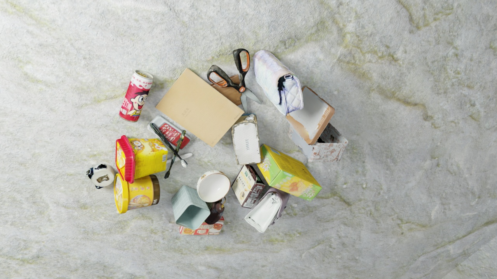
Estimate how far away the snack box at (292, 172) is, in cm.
122.6
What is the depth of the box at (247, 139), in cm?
114.4
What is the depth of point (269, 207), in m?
1.210
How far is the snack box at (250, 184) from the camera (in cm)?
121.7
